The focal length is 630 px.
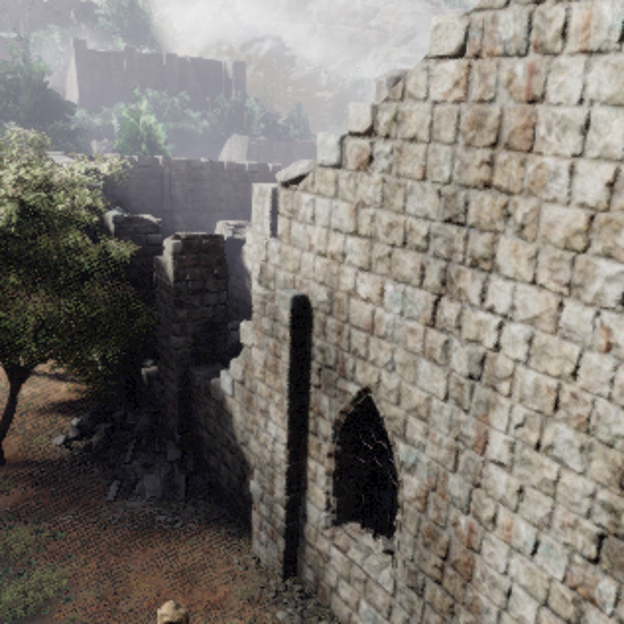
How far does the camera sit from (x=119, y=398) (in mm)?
21230

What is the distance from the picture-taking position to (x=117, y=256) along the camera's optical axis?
18063mm

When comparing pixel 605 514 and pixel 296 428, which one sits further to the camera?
pixel 296 428

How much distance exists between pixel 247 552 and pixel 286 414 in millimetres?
3991

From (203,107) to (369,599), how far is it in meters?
76.3

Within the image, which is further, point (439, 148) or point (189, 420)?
point (189, 420)

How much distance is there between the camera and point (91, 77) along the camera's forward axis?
2909 inches

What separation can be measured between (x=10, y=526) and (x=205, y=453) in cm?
439

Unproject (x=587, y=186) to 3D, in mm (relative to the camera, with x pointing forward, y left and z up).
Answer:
(6146, -2802, 1264)

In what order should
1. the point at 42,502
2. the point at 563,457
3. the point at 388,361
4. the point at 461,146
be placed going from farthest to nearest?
the point at 42,502 → the point at 388,361 → the point at 461,146 → the point at 563,457

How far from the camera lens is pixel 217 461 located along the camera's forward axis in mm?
15523

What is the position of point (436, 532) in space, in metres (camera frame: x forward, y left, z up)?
(8.83, -1.84, -3.23)

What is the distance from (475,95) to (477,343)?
2943mm

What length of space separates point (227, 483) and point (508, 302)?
9.98 metres

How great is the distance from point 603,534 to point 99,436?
14.7 metres

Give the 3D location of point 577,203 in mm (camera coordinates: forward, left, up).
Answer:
(6268, -2756, 1107)

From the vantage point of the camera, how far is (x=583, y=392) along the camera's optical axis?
6436 millimetres

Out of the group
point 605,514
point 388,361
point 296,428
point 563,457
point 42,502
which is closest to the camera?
point 605,514

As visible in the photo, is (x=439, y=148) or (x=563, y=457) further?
(x=439, y=148)

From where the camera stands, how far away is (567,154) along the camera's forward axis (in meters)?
6.31

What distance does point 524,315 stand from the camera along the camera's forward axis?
705 cm

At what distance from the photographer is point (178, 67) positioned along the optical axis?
7712cm

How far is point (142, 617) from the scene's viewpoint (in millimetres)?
11660
